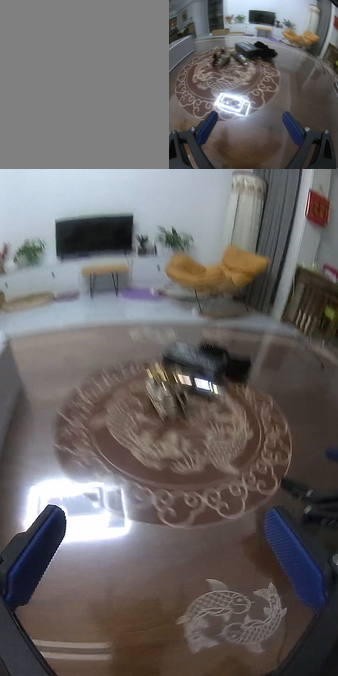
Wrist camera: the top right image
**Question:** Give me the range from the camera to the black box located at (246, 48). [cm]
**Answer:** In this image, the depth of the black box located at (246, 48) is roughly 23 cm.

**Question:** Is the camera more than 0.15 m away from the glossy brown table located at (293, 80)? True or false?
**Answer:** true

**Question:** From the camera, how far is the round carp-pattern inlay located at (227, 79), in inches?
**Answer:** The round carp-pattern inlay located at (227, 79) appears at a camera distance of 7 in.

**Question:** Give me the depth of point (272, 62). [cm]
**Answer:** The range from the camera to point (272, 62) is 24 cm.

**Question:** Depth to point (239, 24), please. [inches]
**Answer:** The camera sees point (239, 24) at a depth of 86 in.

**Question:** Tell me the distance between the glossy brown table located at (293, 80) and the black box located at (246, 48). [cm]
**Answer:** The direct distance between the glossy brown table located at (293, 80) and the black box located at (246, 48) works out to 16 cm.

